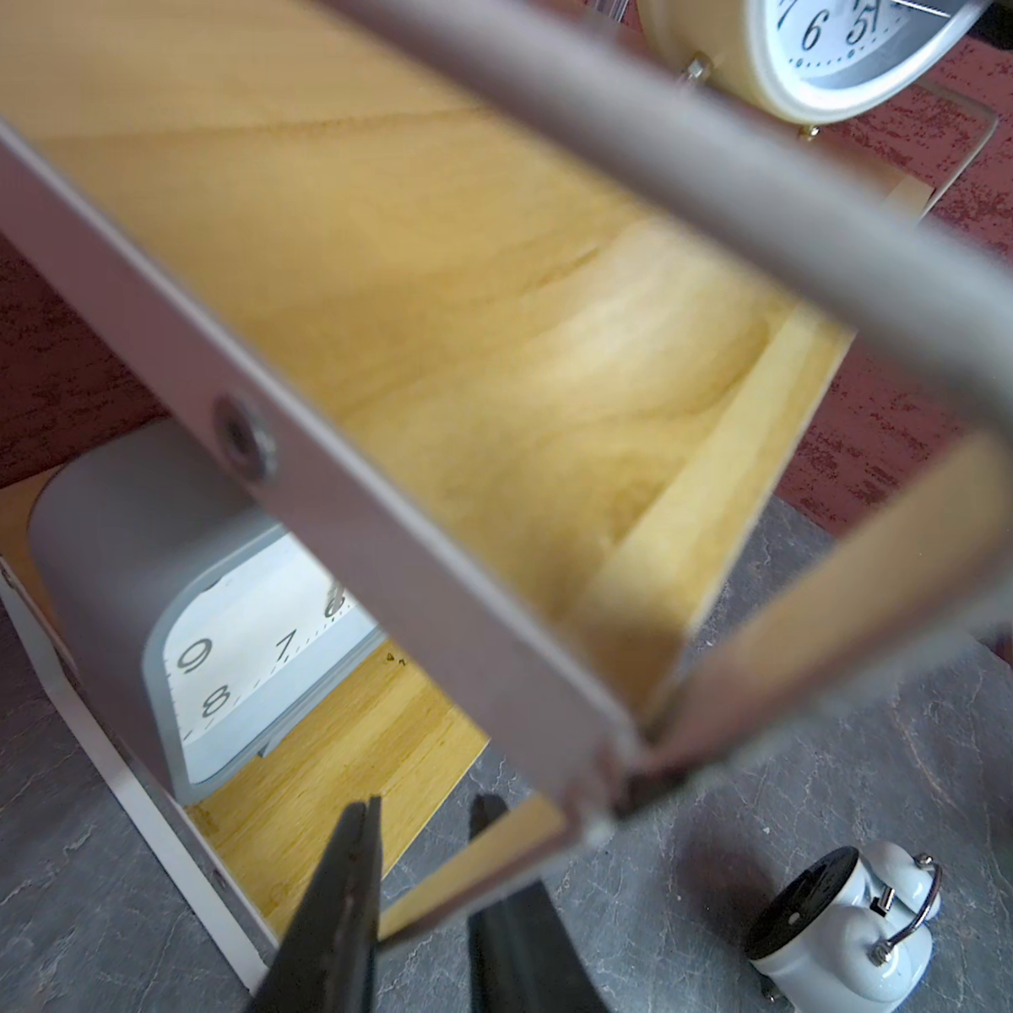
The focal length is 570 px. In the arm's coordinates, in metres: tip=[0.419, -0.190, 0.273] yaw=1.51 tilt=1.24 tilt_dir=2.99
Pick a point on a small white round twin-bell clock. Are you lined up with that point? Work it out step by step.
Small white round twin-bell clock: pixel (815, 61)
Spot straight below the gripper: (425, 824)
Error right in the picture ≈ 0.085 m
Error up in the picture ≈ 0.157 m
Picture right, in the arm's axes = (cos(yaw), sin(yaw)) = (cos(1.51), sin(1.51)) = (0.061, 0.998)
Picture up, in the arm's axes = (-sin(yaw), cos(yaw)) = (-0.998, 0.061)
Move = error right * picture right + error up * picture up = 0.085 * (0.061, 0.998) + 0.157 * (-0.998, 0.061) = (-0.152, 0.094) m
Target = tip + move = (0.419, -0.190) + (-0.152, 0.094) = (0.267, -0.096) m
Length of the move = sqrt((-0.152)^2 + 0.094^2) = 0.179 m
Lined up (within 0.02 m)? 0.179 >= 0.02, so no
